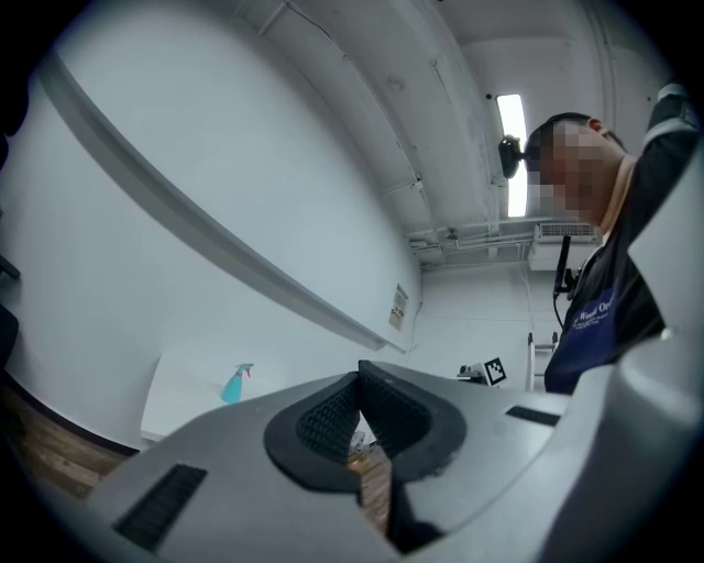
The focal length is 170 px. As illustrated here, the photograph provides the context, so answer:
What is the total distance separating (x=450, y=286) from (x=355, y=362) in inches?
80.89

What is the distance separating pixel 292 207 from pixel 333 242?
41.4 cm

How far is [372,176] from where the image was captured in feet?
5.81

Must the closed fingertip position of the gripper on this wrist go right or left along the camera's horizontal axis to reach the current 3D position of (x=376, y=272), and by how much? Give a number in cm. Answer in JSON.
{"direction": "right", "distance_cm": 22.1}

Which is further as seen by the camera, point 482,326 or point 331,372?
point 482,326

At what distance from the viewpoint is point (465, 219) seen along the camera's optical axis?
2125 mm

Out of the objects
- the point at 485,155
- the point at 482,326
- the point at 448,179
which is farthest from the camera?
the point at 482,326

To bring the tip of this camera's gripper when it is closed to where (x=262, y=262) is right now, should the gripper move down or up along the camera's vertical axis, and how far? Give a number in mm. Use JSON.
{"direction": "up", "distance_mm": 162}

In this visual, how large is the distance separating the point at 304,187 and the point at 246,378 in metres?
1.33

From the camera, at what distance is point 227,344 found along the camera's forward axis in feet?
2.57

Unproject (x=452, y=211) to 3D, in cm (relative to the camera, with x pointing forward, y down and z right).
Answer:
(211.3, -99.8, 141.1)

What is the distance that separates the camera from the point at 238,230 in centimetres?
72.3

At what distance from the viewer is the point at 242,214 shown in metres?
0.74

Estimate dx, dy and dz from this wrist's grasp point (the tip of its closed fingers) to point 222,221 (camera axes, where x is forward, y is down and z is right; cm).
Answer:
(55.0, -34.0, -65.2)

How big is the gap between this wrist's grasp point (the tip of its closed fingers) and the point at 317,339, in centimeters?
131.4

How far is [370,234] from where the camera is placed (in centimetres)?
167.7

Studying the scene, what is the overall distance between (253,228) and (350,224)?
846mm

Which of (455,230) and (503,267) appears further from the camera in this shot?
(503,267)

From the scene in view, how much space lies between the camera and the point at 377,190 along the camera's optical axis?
1.86 m

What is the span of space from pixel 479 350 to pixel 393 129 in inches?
111.72

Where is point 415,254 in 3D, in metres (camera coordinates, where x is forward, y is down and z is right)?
(2.814, -0.455, 1.057)

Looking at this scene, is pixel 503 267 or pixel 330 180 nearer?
pixel 330 180

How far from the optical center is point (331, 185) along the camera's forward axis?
1.25 metres

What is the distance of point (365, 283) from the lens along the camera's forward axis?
159.2 cm

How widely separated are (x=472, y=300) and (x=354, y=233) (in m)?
2.17

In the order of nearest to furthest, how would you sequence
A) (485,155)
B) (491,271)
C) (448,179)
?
(485,155) → (448,179) → (491,271)

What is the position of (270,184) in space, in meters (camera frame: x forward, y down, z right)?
(0.849, -0.575, -0.507)
